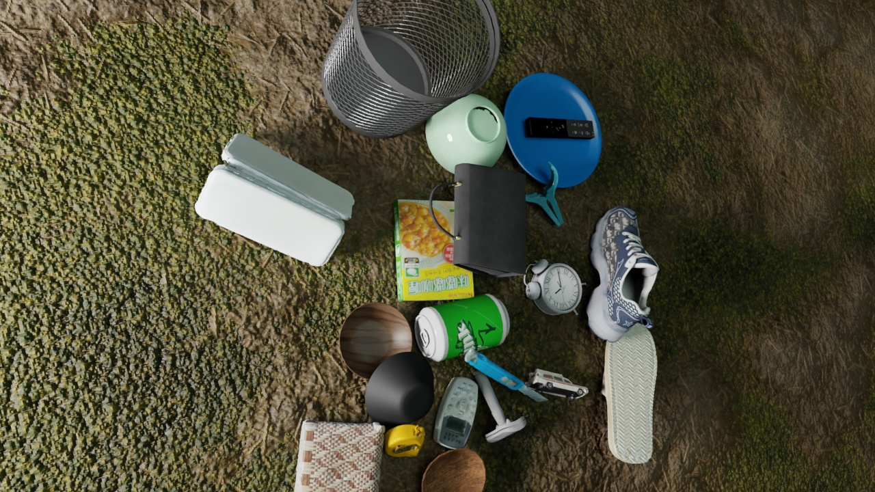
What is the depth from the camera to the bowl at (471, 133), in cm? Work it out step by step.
Edges: (425, 133), (506, 133)
Real size parallel to the image plane ≈ 14.2 cm
Apparent size = 506 - 425 = 81 px
Focal length ≈ 630 px
Distance from the camera = focal length · real size / apparent size = 630 · 14.2 / 81 = 110.4 cm
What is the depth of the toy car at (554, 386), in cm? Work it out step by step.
Edges: (529, 378), (588, 392)
Real size parallel to the image plane ≈ 10.8 cm
Apparent size = √((588 - 529)² + (392 - 378)²) = 61 px
Distance from the camera = focal length · real size / apparent size = 630 · 10.8 / 61 = 111.5 cm
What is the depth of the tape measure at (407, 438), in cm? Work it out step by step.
Edges: (384, 440), (424, 440)
Real size parallel to the image plane ≈ 6.0 cm
Apparent size = 424 - 384 = 40 px
Distance from the camera = focal length · real size / apparent size = 630 · 6.0 / 40 = 94.5 cm
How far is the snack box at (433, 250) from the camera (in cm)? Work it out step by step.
Edges: (434, 200), (433, 300)
Real size parallel to the image plane ≈ 16.7 cm
Apparent size = √((434 - 433)² + (300 - 200)²) = 100 px
Distance from the camera = focal length · real size / apparent size = 630 · 16.7 / 100 = 105.2 cm
